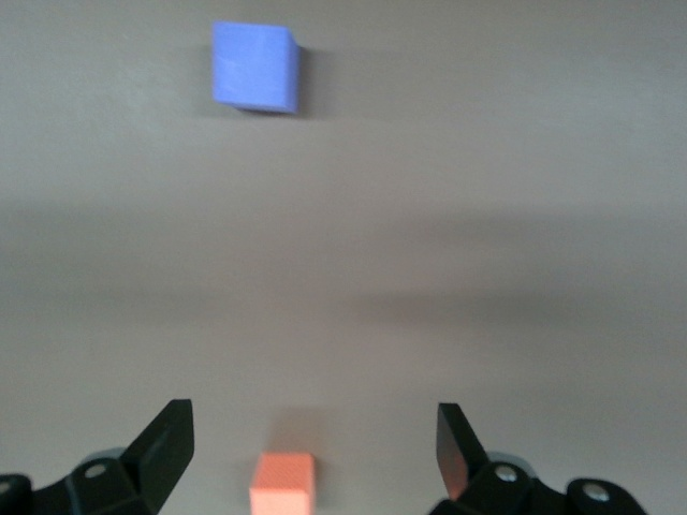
Q: How much space is there between your fingertips and the purple block at (253,65) (inches)? Number only.
A: 11.1
Q: What's the distance to the orange block at (283,485) from the camera position (inches)? Number only.
A: 18.1
Q: Checking alignment with the orange block at (283,485): does the arm go left or right?
A: left
Q: Which way in the onboard image, up or down, gets the tool pointing at the orange block at (283,485)?
A: down
